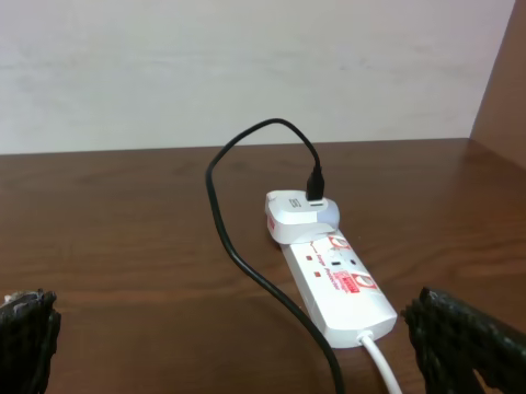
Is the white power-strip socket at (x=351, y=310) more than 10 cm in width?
no
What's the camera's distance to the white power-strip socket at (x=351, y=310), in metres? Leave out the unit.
0.276
